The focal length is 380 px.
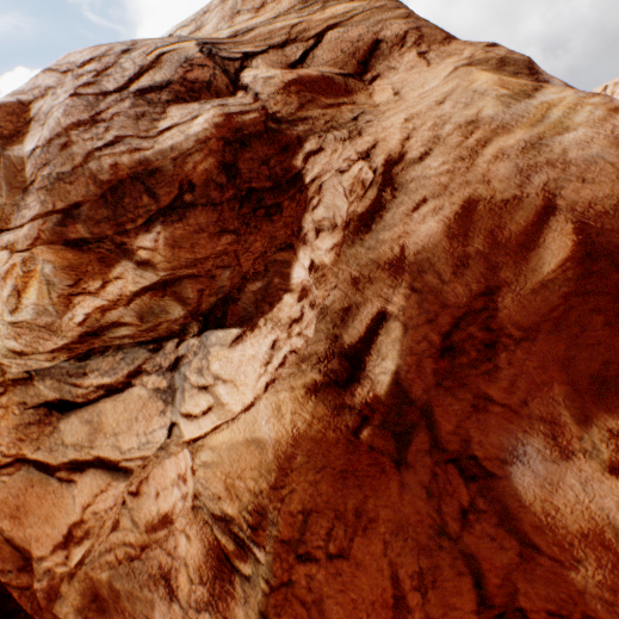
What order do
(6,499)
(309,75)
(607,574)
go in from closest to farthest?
(607,574) → (6,499) → (309,75)

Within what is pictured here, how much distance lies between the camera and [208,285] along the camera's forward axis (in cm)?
937

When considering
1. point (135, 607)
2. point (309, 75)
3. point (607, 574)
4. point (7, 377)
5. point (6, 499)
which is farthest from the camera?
point (309, 75)

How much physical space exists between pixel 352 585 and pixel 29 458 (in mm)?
7538

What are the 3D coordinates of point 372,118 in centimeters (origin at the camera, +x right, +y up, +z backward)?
(164, 494, -954)

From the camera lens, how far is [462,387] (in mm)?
7002

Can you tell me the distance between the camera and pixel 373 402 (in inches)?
277

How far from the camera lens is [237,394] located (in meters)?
7.52

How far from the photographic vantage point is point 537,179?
660cm

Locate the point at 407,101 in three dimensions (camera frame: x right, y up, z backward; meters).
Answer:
(2.56, 5.43, -9.58)

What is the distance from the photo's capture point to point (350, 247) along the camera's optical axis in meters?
7.82

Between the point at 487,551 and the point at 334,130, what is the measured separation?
9.30m

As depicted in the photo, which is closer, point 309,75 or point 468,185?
point 468,185

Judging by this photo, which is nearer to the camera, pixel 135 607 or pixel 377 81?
pixel 135 607

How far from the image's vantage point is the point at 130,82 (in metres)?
11.0

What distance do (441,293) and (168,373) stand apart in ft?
19.6

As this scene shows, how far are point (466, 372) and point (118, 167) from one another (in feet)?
30.9

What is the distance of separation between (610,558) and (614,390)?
2.62 metres

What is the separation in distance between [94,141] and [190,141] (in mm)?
2833

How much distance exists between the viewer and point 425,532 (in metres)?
6.59

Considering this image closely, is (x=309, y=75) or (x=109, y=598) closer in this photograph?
(x=109, y=598)

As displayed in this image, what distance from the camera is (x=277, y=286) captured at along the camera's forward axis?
872cm

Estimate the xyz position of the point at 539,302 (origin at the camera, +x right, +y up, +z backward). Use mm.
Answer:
(4051, 133, -6547)
